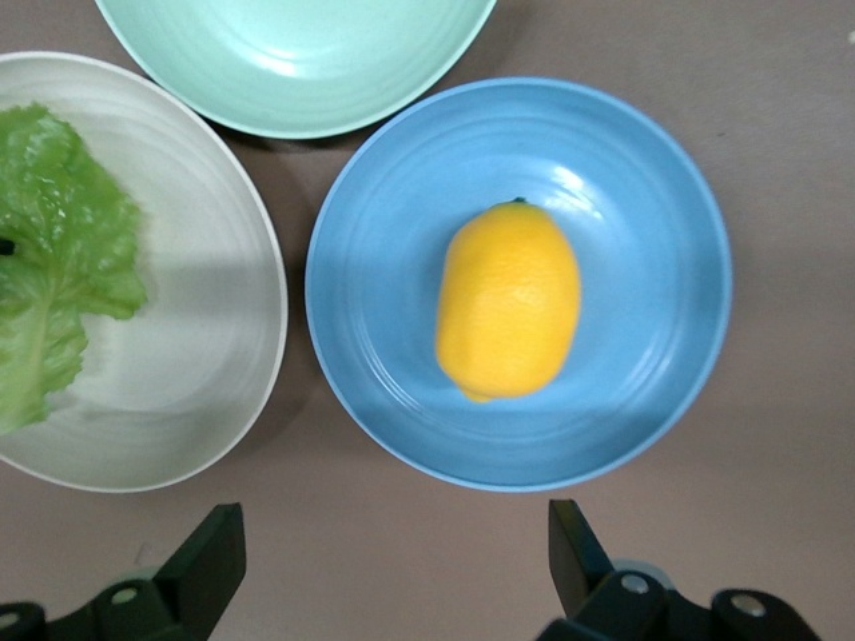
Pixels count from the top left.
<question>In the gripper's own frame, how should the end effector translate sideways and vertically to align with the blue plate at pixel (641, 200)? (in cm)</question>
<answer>right by 10.9 centimetres and up by 10.7 centimetres</answer>
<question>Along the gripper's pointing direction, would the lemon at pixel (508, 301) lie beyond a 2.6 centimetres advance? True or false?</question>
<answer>true</answer>
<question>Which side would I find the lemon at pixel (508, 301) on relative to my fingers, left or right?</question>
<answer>right</answer>
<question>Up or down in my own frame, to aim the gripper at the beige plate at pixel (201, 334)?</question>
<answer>up</answer>
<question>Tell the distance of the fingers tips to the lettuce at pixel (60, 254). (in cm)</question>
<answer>20.9 centimetres</answer>
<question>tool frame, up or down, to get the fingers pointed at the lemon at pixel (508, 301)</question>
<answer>up</answer>
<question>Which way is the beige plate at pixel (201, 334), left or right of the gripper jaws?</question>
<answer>left</answer>
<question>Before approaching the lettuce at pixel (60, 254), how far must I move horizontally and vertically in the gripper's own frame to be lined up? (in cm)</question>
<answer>left by 16.7 centimetres and up by 8.2 centimetres</answer>
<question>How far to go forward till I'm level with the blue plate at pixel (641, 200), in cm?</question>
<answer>8.5 centimetres</answer>
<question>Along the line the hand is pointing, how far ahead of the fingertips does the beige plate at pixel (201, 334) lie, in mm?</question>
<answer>127 millimetres</answer>
